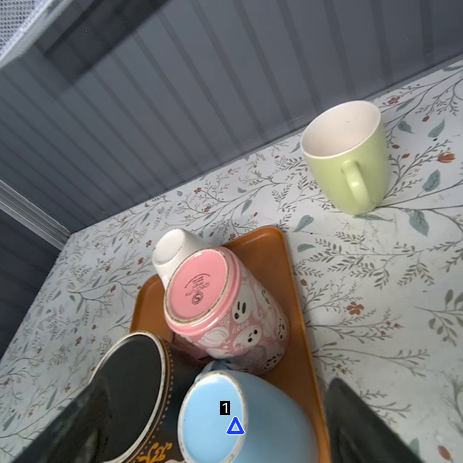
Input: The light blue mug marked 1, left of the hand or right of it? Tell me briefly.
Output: Confirmed: right.
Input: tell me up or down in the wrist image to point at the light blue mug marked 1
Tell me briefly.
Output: Down, toward the light blue mug marked 1.
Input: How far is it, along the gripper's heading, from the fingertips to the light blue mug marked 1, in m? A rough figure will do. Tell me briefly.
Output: The light blue mug marked 1 is 0.05 meters ahead.
